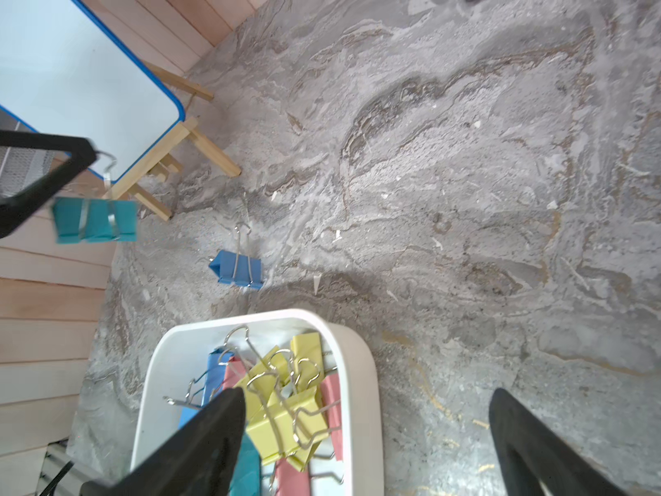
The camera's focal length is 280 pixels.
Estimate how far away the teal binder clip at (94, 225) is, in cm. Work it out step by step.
Real size ≈ 3.2 cm
Opposite edges: (94, 199), (94, 242)
Apparent size = 242 − 199 = 43 px
Distance from the camera = focal length × real size / apparent size = 280 × 3.2 / 43 = 20.8 cm
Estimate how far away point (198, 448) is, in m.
0.07
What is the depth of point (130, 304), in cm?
48.9
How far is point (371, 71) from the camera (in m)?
0.31
